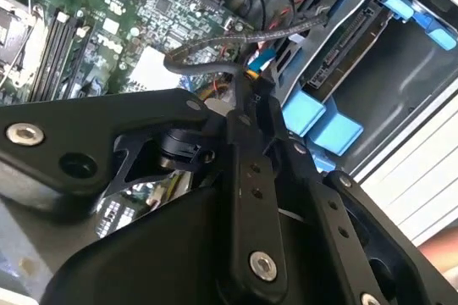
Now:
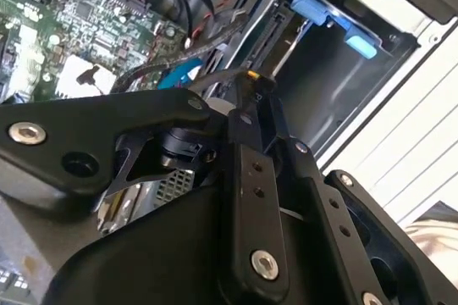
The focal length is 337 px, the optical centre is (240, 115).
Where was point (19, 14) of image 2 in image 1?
[105, 8]
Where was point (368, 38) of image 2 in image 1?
[448, 32]
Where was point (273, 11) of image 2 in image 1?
[363, 6]
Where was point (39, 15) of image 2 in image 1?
[122, 9]
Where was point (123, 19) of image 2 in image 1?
[198, 15]
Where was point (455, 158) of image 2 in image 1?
out of view
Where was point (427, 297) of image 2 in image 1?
on the gripper
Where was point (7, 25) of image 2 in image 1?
[94, 18]
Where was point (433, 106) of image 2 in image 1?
out of view
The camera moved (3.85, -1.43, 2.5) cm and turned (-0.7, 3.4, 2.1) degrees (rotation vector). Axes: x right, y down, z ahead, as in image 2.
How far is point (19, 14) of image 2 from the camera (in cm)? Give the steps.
Match in image 1: (105, 8)
Lens distortion: small
Corrected for the turn = (105, 8) rotated by (0.7, -3.4, -2.1) degrees = (77, 6)
Disparity in x = 77 - 19 = 58 px
Pixels from centre = 77 - 240 = -163 px
Depth = (focal length * move right - pixels from centre * move ahead) / disparity = (337 * 3.85 - (-163) * 2.5) / 58 = (1297.45 - (-407.5)) / 58 = 1704.95 / 58 = 29.4 cm
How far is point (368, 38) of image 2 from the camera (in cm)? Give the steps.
Match in image 1: (448, 32)
Lens distortion: small
Corrected for the turn = (448, 32) rotated by (0.7, -3.4, -2.1) degrees = (419, 23)
Disparity in x = 419 - 368 = 51 px
Pixels from centre = 419 - 240 = 179 px
Depth = (focal length * move right - pixels from centre * move ahead) / disparity = (337 * 3.85 - 179 * 2.5) / 51 = (1297.45 - 447.5) / 51 = 849.95 / 51 = 16.7 cm
